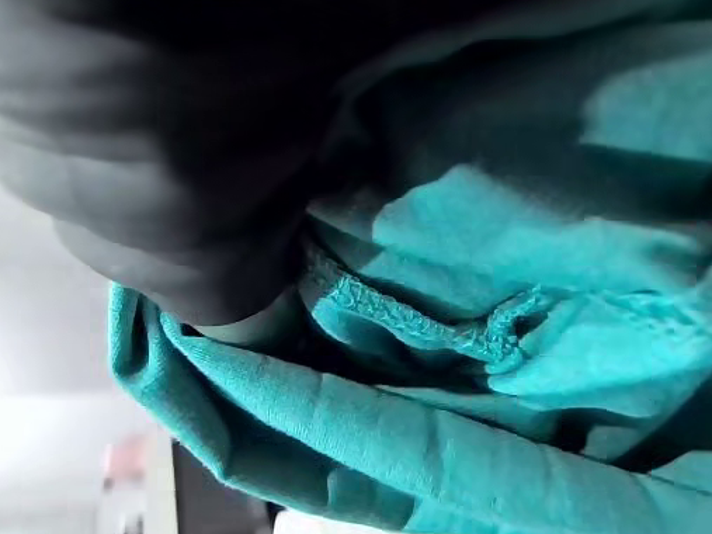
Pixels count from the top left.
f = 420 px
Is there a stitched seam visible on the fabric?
Yes, there is.
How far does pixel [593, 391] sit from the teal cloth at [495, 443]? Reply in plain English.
They're about 0.9 in apart.
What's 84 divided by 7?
It's 12.
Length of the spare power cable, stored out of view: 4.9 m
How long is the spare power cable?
The spare power cable is 4.9 m long.
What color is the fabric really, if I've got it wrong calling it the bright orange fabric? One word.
Teal
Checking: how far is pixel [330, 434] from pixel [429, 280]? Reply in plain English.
Roughly 1.5 in.
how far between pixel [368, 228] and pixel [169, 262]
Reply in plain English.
roughly 1.4 in
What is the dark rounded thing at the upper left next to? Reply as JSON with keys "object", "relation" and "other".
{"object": "dark rounded thing", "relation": "next to", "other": "teal cloth"}
